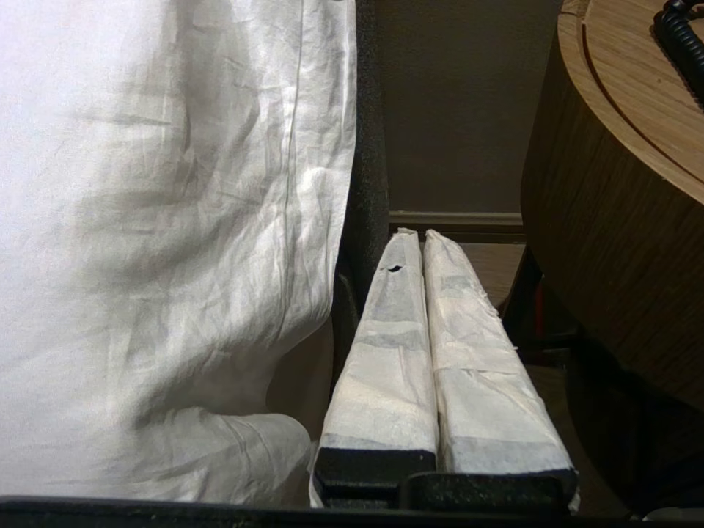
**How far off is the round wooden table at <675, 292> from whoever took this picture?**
around 262 millimeters

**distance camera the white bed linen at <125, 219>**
around 189 millimeters

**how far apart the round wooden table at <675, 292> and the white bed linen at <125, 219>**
around 285 millimeters

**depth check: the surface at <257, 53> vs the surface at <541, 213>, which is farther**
the surface at <541, 213>

